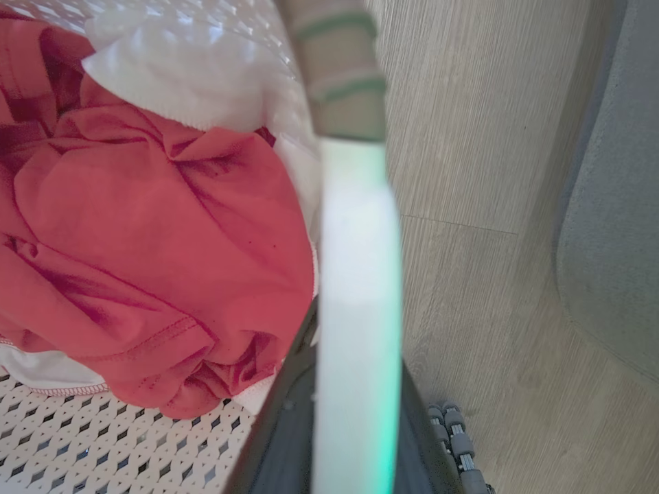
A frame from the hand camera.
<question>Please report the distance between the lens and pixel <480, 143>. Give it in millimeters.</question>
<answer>397</answer>
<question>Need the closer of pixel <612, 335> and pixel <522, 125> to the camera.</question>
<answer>pixel <612, 335></answer>
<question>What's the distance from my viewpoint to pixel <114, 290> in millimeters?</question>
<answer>173</answer>
